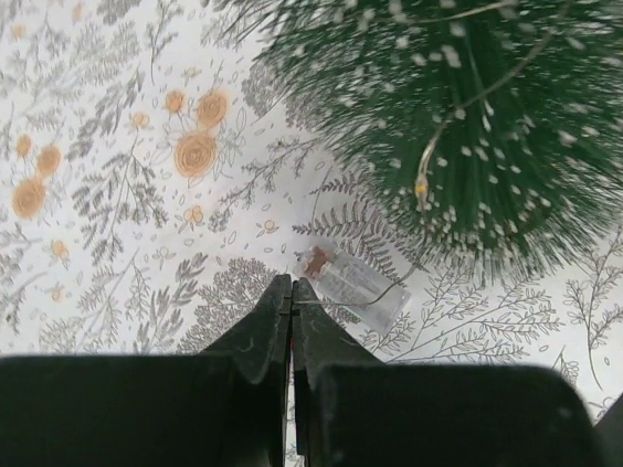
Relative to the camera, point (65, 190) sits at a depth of 15.4 in.
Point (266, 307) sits 4.3 in from the camera.
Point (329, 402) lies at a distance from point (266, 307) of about 2.8 in.
